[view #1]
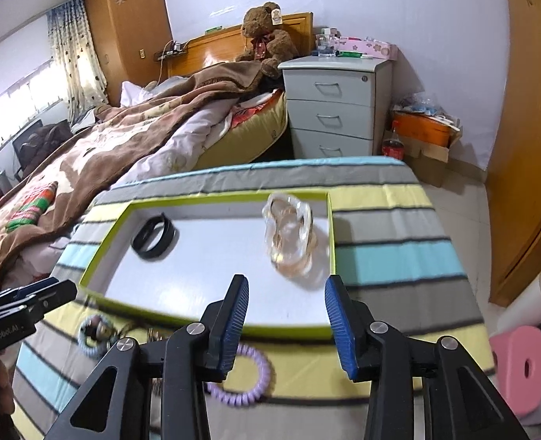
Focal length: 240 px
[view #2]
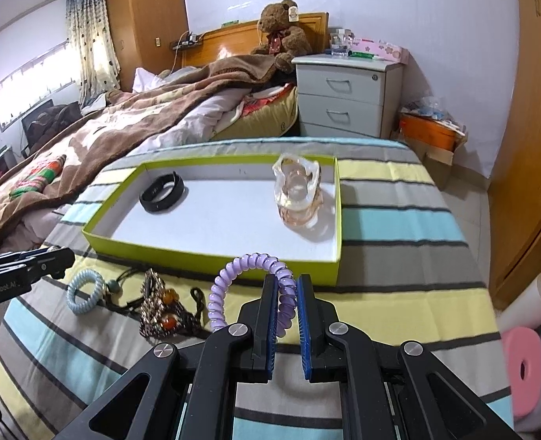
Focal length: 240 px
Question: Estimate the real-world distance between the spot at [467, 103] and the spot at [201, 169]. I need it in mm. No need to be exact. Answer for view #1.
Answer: around 1293 mm

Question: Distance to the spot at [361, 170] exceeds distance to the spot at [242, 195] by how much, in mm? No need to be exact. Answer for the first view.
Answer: around 56 mm

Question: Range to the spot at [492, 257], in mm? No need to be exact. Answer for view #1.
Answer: around 660 mm

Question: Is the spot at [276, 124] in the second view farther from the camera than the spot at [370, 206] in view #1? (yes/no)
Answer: yes

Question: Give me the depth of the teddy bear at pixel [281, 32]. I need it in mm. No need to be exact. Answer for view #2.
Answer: around 953 mm

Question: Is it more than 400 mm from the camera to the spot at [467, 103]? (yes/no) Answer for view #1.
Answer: yes

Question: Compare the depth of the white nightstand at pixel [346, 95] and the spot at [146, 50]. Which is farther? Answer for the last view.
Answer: the spot at [146, 50]

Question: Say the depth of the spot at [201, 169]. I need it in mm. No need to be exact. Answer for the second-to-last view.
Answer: around 781 mm

